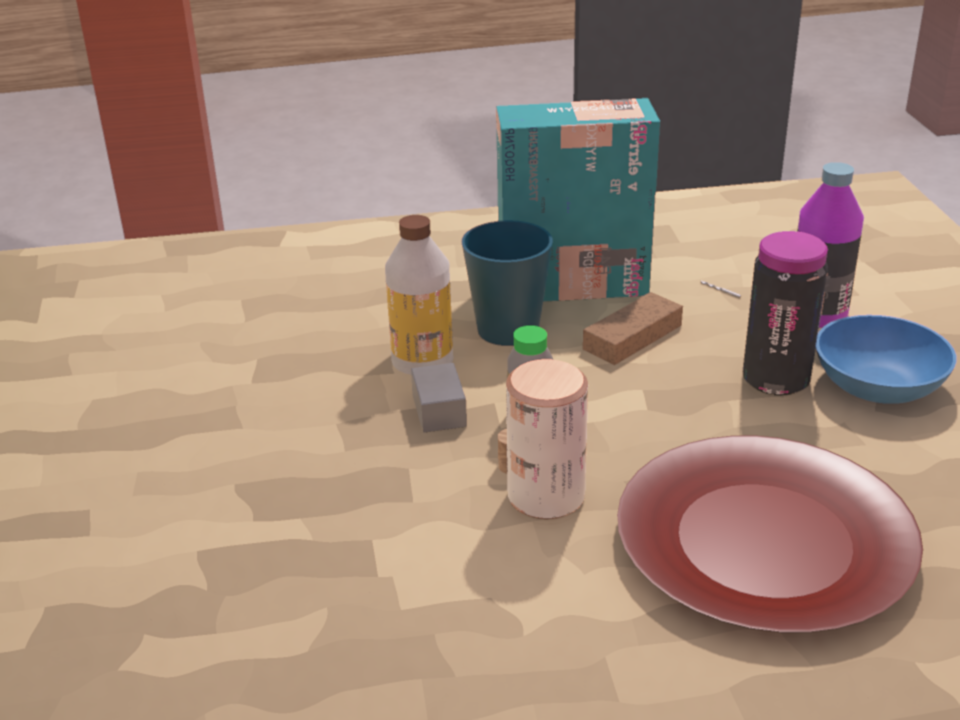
**If I drew a straight line from the point at [761, 636] to the can at [546, 438], how long would it be?**
Going straight from the point at [761, 636] to the can at [546, 438] covers 22.1 cm.

**What's the distance between the cup at [506, 282] and the box at [632, 328]?**
The estimated distance from the box at [632, 328] to the cup at [506, 282] is 13.8 cm.

**Using depth, how far is the point at [767, 533] from the bowl at [884, 357]?**
As the crow flies, the point at [767, 533] to the bowl at [884, 357] is 30.4 cm.

**What's the camera's distance to the box at [632, 328]?**
As far as I can tell, the box at [632, 328] is 122.4 cm from the camera.

